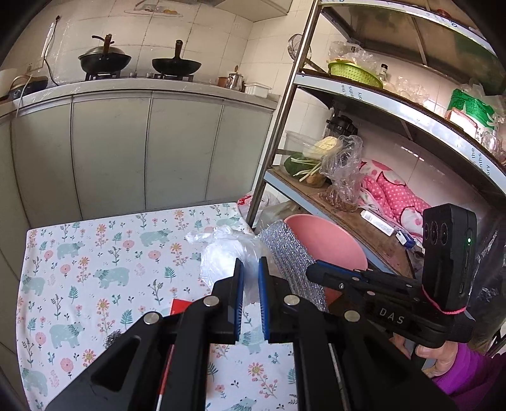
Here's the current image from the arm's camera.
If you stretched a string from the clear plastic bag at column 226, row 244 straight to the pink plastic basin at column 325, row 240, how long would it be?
Close to 451 millimetres.
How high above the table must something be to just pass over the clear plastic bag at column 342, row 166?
It reaches 252 millimetres.
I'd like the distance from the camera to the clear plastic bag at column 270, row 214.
The camera is 779 millimetres from the clear plastic bag at column 270, row 214.
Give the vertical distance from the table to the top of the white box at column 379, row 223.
It reaches 67 millimetres.
